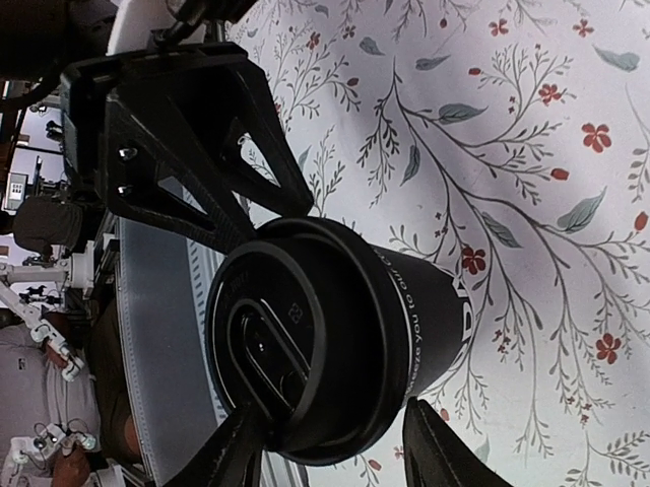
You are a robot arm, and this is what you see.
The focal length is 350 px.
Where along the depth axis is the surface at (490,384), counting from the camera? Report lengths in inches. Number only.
6.4
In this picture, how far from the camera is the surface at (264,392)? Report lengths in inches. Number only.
4.5
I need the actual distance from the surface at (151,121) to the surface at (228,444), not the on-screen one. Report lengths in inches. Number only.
4.2
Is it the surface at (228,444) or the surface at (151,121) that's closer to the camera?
surface at (228,444)
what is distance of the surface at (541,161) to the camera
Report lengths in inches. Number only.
6.1
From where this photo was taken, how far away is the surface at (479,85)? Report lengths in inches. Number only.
7.1
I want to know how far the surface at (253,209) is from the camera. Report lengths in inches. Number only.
12.8
